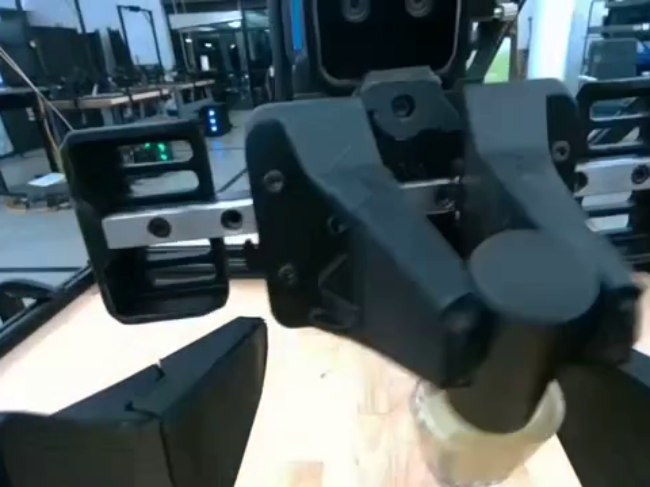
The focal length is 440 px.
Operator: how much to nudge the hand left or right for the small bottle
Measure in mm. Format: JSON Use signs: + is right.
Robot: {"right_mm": 10}
